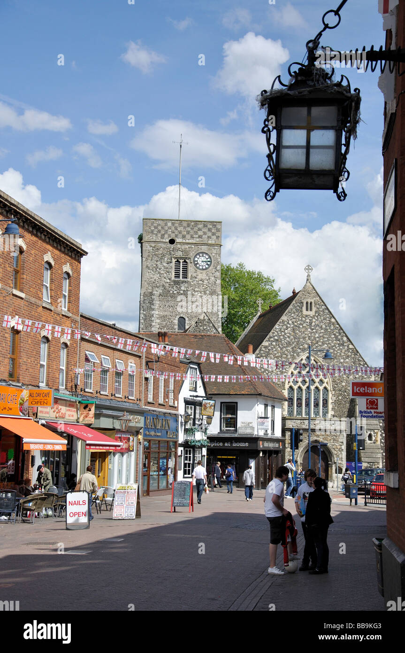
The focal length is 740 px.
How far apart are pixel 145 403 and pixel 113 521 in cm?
1588

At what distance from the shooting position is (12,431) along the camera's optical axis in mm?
21297

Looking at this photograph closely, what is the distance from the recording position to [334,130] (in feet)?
20.9

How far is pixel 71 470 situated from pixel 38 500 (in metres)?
8.32

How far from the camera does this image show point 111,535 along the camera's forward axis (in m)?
17.5

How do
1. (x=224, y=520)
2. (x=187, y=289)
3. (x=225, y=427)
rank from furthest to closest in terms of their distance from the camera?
(x=187, y=289) > (x=225, y=427) > (x=224, y=520)

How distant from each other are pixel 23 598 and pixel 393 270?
20.3ft

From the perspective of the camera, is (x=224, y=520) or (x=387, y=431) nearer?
(x=387, y=431)

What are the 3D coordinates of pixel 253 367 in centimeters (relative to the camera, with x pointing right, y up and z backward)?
(358, -287, -5247)

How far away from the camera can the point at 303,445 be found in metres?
55.0

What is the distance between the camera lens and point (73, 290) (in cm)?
2941

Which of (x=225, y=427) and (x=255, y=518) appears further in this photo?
(x=225, y=427)

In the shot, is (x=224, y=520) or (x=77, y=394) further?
(x=77, y=394)

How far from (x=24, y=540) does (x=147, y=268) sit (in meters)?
58.1

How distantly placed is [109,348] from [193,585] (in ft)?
74.3

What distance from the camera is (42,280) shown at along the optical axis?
26.5 meters

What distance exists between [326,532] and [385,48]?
7.50 meters

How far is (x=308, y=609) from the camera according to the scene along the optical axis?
900cm

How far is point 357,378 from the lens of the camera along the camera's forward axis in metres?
56.2

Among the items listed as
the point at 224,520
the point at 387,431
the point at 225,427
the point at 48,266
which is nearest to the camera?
the point at 387,431

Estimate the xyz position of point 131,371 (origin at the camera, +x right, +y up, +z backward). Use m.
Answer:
(-3.36, -2.15, -35.22)

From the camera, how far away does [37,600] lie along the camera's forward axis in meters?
9.16

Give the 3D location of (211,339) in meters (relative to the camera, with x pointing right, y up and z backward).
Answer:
(0.66, -0.94, -52.06)
